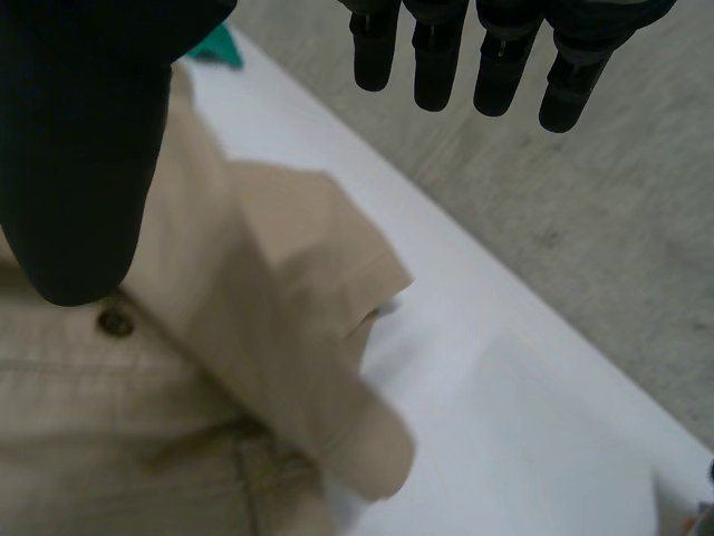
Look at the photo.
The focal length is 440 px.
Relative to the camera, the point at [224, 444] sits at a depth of 20.9 centimetres.
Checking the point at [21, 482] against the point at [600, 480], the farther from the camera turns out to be the point at [600, 480].
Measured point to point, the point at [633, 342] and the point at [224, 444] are 56.9 centimetres apart.
